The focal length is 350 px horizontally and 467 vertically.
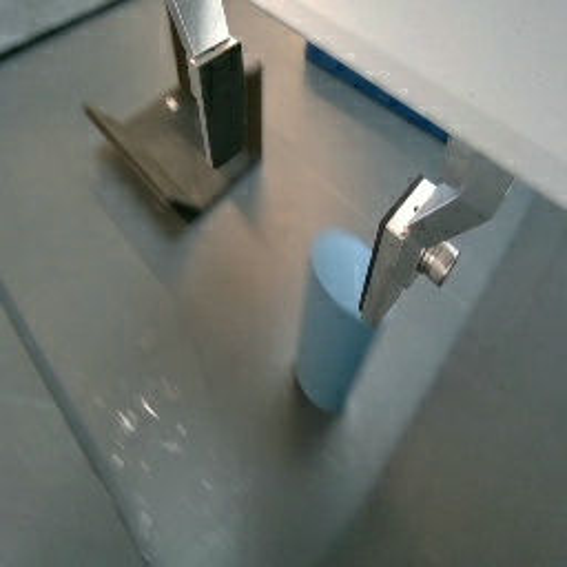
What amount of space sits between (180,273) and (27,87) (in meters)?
0.261

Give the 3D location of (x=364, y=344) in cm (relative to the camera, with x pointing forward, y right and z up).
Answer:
(16.6, 4.2, -2.2)

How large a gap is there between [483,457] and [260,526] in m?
0.128

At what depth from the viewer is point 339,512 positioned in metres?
0.209

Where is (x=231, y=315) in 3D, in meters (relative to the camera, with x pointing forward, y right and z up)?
(0.262, -0.035, -0.018)

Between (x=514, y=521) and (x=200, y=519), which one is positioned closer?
(x=514, y=521)

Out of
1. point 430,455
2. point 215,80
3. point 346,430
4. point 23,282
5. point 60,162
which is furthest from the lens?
point 60,162

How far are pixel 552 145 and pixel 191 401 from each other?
219 millimetres

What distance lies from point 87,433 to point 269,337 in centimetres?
13.0

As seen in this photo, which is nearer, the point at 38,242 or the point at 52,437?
the point at 52,437

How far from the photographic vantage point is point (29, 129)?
34.1 cm

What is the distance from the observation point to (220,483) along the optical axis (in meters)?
0.214

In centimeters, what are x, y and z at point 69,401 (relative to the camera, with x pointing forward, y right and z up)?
(23.2, -14.0, -6.0)

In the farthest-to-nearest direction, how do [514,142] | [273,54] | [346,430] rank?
[273,54] → [346,430] → [514,142]

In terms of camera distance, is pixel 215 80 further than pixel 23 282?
No

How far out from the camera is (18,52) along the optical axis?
394 millimetres

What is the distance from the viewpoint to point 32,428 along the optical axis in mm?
201

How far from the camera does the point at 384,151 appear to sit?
34.4 cm

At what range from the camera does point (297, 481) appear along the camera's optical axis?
0.216 meters

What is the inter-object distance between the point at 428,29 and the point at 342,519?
0.661ft

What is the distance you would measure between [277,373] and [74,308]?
6.26 inches

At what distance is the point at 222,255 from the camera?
11.21 inches

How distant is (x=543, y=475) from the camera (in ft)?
0.525
